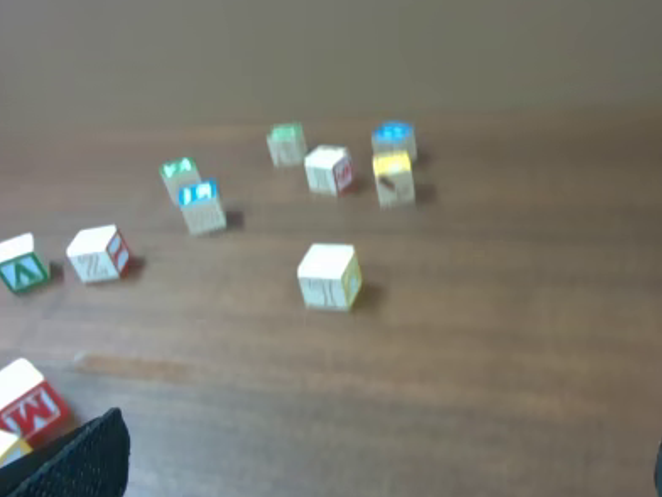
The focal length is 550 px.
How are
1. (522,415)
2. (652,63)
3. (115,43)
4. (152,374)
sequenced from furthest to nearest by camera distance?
(115,43), (652,63), (152,374), (522,415)

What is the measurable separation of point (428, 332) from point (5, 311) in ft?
1.055

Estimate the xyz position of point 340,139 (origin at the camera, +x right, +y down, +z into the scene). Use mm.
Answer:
(12, -117, 587)

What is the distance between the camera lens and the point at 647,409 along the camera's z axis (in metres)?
0.247

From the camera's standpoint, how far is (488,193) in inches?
17.24

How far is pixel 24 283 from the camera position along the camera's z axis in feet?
1.513

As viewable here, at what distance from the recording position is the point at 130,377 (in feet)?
1.144

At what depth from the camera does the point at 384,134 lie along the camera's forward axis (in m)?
0.500

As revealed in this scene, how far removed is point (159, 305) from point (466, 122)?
1.149 feet

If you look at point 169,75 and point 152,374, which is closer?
point 152,374

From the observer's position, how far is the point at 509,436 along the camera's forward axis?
0.255 m

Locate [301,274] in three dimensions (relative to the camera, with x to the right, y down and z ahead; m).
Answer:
(-0.017, 0.016, 0.351)

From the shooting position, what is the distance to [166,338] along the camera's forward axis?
0.373m

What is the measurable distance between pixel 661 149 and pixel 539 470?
333 millimetres

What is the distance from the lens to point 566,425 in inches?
9.92

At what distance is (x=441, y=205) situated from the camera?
43.8 cm

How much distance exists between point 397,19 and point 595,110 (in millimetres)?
220

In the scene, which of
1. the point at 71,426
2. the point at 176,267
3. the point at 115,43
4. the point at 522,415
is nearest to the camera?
the point at 522,415

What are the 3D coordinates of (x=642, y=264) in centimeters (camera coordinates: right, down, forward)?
(20.0, 1.0, 33.0)

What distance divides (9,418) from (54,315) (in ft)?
0.406

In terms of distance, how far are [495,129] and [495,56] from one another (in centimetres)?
7.5

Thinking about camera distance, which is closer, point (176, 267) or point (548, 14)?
point (176, 267)

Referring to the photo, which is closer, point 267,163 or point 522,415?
point 522,415
